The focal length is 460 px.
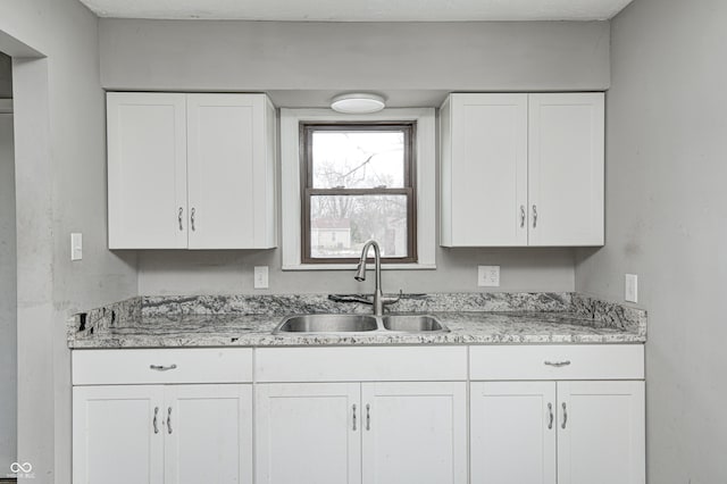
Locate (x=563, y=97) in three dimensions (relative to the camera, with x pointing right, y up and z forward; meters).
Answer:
(1.03, 0.74, 2.34)

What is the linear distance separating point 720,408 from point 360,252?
5.88 ft

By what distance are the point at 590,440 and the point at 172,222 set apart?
2239 mm

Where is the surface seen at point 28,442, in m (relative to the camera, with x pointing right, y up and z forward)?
(-1.39, -0.84, 1.90)

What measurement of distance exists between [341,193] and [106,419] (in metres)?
1.63

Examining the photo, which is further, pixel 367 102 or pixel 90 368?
pixel 367 102

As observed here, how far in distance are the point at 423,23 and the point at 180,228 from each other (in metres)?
1.61

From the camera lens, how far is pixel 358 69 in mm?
2303

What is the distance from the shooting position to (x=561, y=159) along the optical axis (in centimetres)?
235

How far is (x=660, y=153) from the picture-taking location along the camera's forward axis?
1.91 metres

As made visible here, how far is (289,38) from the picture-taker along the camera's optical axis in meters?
2.29

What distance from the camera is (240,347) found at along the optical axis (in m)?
2.03

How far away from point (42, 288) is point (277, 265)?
45.5 inches

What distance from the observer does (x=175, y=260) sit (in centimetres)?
265

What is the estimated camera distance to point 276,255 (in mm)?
2684

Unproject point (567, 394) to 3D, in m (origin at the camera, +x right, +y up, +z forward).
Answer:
(0.91, -0.68, 2.04)

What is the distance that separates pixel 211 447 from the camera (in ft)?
6.60

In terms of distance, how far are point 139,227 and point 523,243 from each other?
1973 millimetres

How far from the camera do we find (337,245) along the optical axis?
2.74 meters
